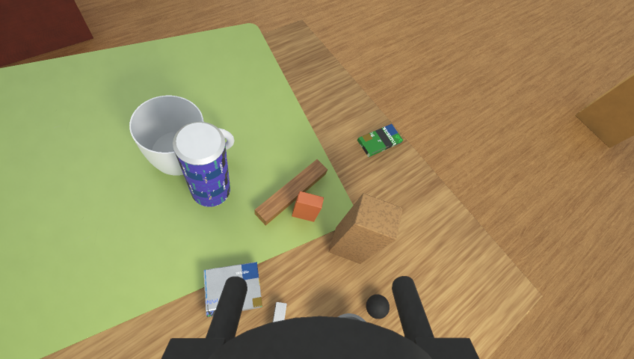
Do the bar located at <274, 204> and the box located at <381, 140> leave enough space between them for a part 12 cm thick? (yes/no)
No
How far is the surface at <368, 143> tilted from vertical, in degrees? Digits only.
89
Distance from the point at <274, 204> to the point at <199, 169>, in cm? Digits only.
13
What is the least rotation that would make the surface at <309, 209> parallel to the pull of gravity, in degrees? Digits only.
1
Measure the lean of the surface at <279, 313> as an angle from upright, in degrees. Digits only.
90
